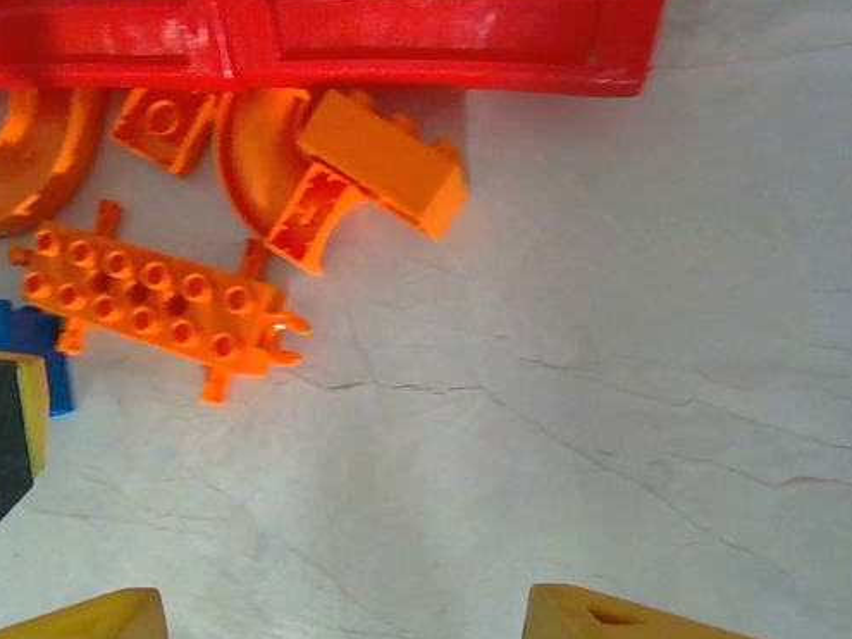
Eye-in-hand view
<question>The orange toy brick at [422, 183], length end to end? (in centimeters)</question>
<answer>5.4</answer>
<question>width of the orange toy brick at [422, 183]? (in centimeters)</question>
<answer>2.5</answer>
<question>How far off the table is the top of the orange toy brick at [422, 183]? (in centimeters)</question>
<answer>3.2</answer>
